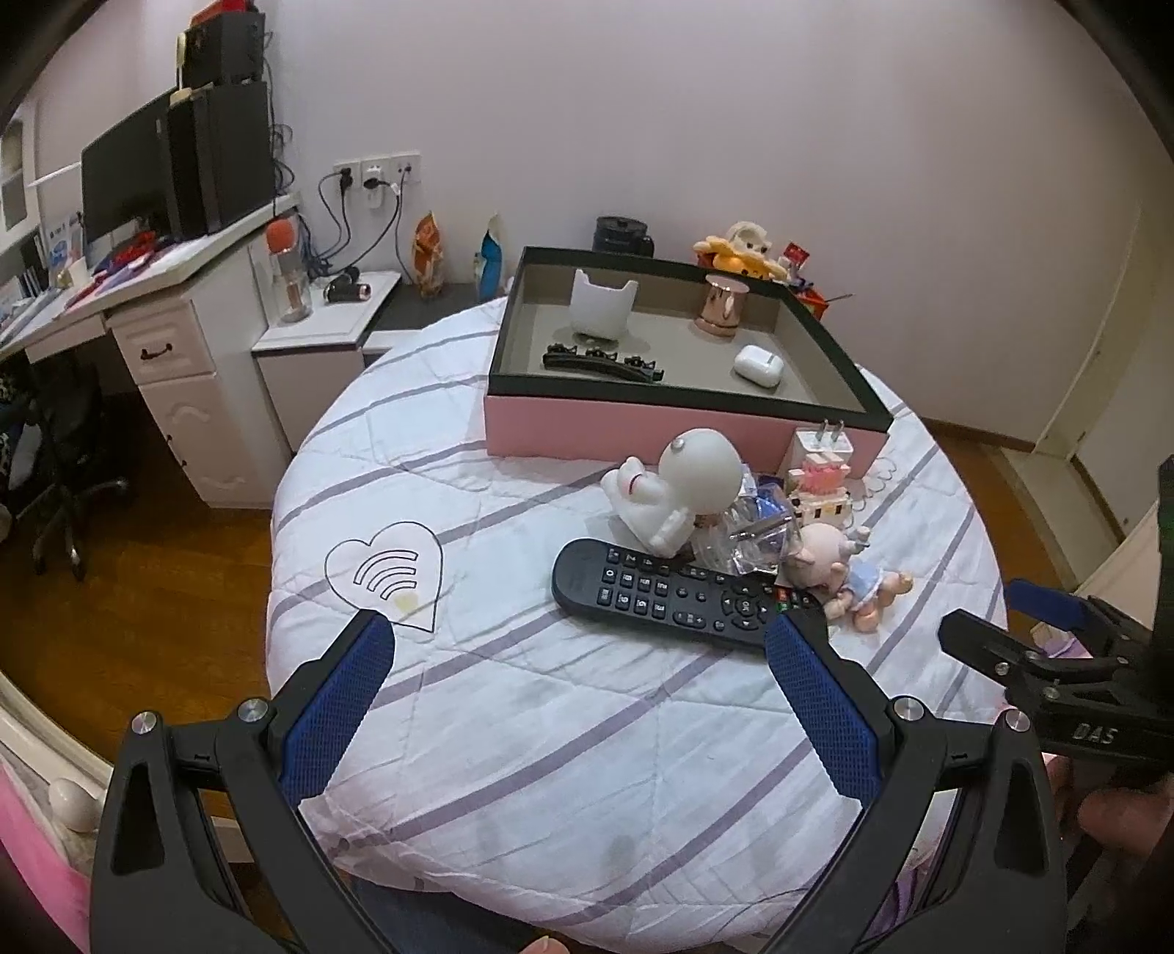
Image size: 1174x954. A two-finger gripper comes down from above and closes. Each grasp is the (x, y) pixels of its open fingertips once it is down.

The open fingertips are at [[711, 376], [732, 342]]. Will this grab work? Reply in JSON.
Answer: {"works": false, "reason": "misses"}

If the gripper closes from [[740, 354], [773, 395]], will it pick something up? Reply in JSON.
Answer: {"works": true}

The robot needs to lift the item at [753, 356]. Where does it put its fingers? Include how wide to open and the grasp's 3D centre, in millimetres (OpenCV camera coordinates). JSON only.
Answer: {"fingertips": [[724, 358], [788, 393]], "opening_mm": 65, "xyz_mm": [157, -94, 366]}

